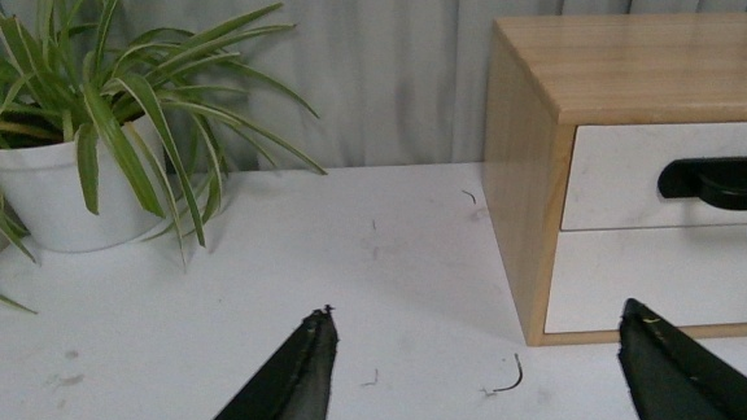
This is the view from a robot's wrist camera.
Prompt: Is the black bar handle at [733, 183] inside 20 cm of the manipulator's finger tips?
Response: No

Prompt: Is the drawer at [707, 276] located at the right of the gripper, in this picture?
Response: Yes

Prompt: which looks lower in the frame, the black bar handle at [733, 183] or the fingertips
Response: The fingertips

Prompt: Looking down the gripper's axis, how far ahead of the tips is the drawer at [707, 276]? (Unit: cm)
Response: 22.1 cm

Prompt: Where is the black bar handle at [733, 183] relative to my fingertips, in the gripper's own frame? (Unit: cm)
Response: Right by 18.6 cm, down by 8.2 cm, forward by 19.7 cm

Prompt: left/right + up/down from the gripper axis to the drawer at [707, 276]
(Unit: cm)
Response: Right by 20.7 cm, down by 17.4 cm

